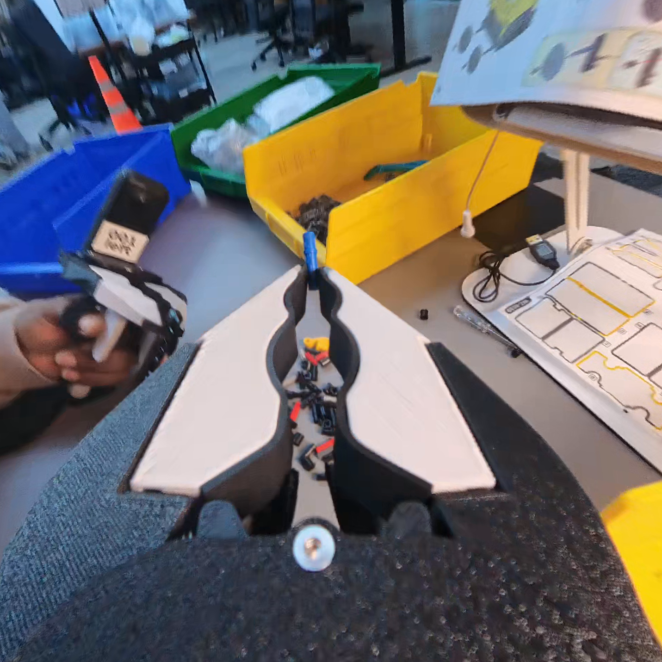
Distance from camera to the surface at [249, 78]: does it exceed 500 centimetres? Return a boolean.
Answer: false
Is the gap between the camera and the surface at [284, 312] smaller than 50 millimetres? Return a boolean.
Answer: false
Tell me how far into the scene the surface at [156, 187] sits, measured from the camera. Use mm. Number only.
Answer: 319
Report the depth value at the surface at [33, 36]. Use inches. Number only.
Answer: 82.2
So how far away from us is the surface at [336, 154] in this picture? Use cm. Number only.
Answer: 49.3
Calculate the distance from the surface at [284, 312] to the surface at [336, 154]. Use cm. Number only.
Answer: 45.6
